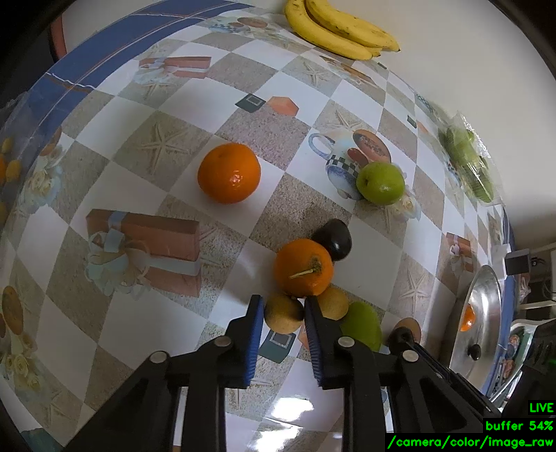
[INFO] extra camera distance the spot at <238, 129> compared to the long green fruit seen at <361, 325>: 2.9 cm
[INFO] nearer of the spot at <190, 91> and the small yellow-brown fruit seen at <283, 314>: The small yellow-brown fruit seen at <283, 314>
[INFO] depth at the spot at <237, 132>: 15.3 cm
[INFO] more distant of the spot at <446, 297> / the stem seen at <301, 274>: The spot at <446, 297>
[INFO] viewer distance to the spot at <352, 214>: 17.2 cm
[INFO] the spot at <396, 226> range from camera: 18.5 cm
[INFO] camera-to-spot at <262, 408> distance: 12.1 cm
